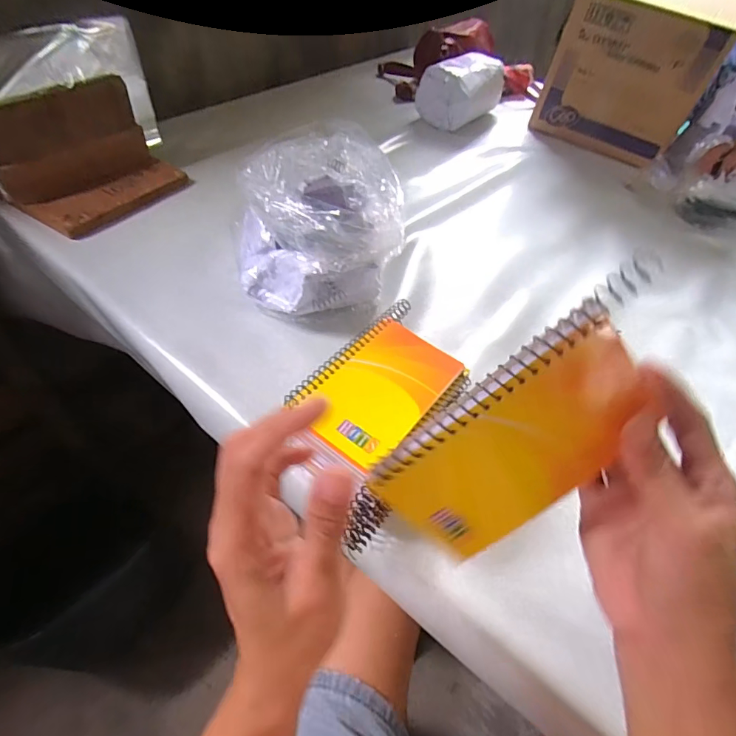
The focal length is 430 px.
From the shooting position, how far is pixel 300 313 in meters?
0.500

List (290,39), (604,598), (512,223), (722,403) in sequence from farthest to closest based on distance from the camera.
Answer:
(290,39) > (512,223) > (722,403) > (604,598)

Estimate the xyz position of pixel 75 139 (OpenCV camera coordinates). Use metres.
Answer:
(-0.409, -0.319, 0.605)

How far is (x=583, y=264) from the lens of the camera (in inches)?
25.41

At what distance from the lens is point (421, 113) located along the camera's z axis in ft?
2.922

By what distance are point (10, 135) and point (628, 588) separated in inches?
30.73

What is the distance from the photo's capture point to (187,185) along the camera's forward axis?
682 millimetres

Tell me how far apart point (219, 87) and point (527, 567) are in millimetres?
1043

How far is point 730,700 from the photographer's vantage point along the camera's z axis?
191 millimetres

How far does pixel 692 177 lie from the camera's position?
758 millimetres

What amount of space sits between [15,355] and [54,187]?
366 millimetres

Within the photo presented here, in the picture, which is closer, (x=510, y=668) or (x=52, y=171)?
(x=510, y=668)

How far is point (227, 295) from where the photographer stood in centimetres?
55.1

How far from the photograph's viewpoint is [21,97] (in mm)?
543

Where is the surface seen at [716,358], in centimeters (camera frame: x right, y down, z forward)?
(43.8, -1.3, 54.6)

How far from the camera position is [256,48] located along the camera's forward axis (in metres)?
0.925

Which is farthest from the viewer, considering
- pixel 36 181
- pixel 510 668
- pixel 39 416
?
pixel 39 416

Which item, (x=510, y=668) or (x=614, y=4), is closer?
(x=510, y=668)

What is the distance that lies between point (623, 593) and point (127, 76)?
0.829 meters

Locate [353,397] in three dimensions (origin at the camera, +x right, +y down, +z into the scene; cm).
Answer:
(-1.1, 2.2, 32.2)

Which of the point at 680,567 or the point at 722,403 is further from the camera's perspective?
the point at 722,403

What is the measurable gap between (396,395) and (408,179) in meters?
0.598

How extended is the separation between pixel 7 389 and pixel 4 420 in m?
0.064
